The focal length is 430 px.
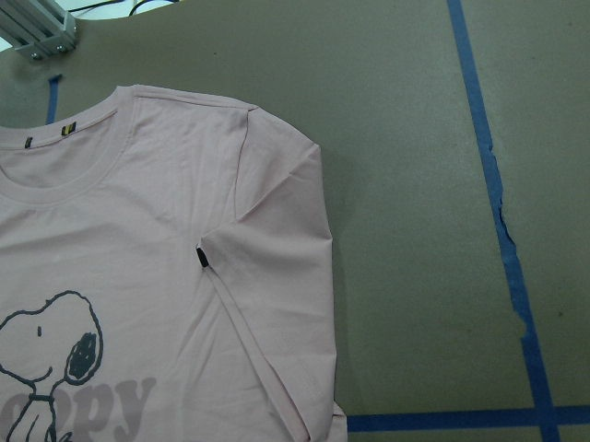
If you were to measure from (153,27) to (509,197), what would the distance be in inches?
14.75

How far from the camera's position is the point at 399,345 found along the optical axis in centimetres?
28.4

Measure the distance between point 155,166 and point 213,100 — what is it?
0.079m

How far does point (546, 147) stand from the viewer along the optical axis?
0.297 metres

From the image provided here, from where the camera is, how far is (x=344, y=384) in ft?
0.935

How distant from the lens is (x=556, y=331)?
262mm

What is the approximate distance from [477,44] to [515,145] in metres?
0.091

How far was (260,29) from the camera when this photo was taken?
0.399 meters

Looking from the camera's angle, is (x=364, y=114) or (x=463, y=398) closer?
(x=463, y=398)

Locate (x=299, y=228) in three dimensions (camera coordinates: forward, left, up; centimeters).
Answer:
(31.9, -0.2, -0.7)

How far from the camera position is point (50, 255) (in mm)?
385

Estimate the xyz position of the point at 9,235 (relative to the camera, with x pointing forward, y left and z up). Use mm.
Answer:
(406, 274, -15)

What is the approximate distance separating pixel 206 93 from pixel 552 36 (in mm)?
286

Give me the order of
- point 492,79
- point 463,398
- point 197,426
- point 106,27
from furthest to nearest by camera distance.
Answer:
point 106,27 → point 492,79 → point 197,426 → point 463,398

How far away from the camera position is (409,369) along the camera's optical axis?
27.8 cm

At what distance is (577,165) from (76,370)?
40.4 cm

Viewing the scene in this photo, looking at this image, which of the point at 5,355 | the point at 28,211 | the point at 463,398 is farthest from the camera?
the point at 28,211

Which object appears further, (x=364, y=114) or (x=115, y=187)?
(x=115, y=187)

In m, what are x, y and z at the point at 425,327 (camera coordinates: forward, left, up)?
(0.283, -0.086, -0.072)

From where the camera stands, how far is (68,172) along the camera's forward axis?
16.10 inches

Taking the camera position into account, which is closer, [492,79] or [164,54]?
[492,79]

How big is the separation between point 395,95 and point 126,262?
262mm

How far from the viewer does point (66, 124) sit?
0.428 metres
